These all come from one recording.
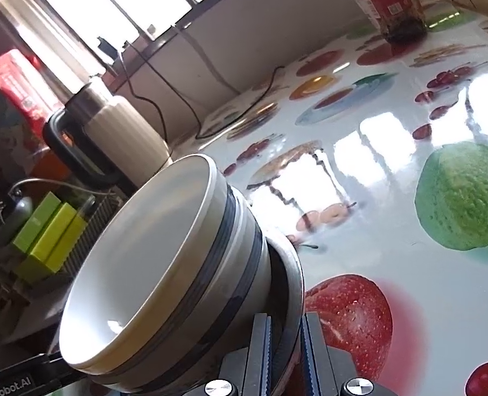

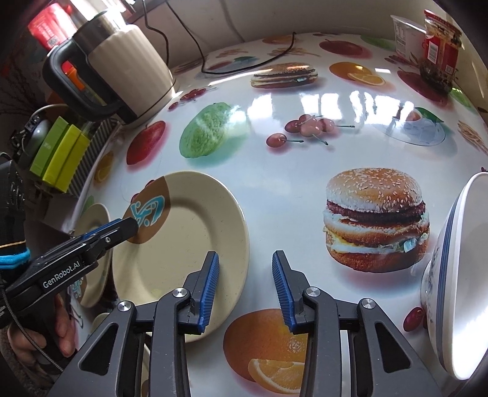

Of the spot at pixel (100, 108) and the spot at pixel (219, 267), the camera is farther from the spot at pixel (100, 108).
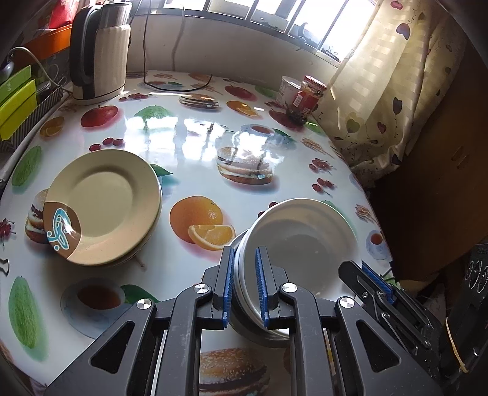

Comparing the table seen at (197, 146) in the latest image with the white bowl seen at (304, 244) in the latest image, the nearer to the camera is the white bowl.
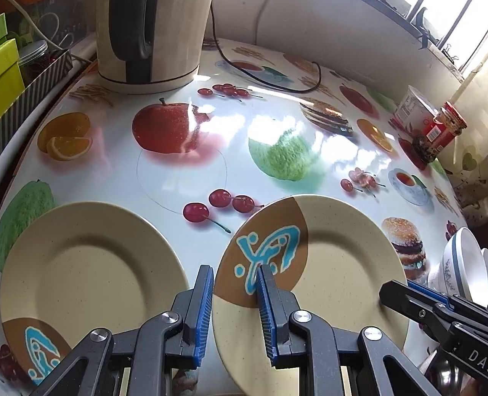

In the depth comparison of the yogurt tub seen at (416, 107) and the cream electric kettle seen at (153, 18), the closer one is the cream electric kettle.
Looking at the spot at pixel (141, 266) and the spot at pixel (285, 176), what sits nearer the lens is the spot at pixel (141, 266).
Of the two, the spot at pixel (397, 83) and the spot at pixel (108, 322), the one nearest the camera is the spot at pixel (108, 322).
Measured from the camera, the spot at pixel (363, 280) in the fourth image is 14.7 cm away.
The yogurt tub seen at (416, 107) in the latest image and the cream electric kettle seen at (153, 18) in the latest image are 50.0 cm apart.
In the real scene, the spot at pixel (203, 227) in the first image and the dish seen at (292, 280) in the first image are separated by 4.8 cm, point to point.
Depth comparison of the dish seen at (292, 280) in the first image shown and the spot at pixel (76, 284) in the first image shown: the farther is the spot at pixel (76, 284) in the first image shown.
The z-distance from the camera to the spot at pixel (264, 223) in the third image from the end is 14.1 cm.
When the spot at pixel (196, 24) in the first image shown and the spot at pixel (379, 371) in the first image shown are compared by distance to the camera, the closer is the spot at pixel (379, 371) in the first image shown.
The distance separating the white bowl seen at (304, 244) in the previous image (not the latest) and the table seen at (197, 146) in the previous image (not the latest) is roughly 22.4 cm.
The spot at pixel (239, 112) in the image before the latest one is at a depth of 39.7 cm.
